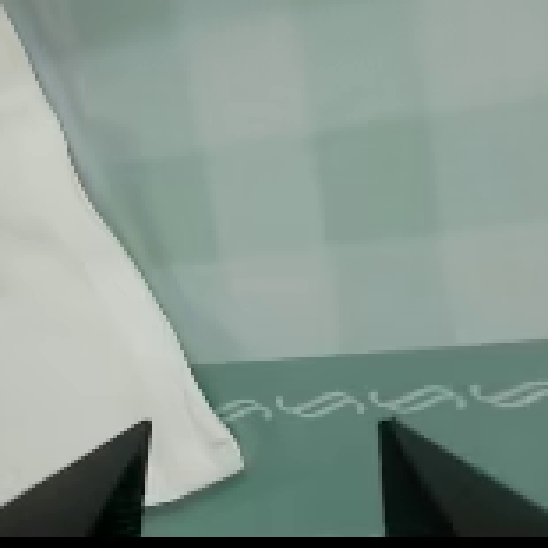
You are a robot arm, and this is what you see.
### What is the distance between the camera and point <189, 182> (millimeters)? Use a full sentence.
Point <189, 182> sits 293 mm from the camera.

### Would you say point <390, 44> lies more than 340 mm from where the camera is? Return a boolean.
False

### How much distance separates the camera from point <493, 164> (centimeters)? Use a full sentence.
From where the picture was taken, point <493, 164> is about 26.3 cm away.

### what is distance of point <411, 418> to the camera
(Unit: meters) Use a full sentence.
Point <411, 418> has a depth from the camera of 0.291 m.

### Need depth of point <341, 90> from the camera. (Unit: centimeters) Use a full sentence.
Point <341, 90> sits 27.1 cm from the camera.

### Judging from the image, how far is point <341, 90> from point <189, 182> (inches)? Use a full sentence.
The direct distance between point <341, 90> and point <189, 182> works out to 2.5 in.

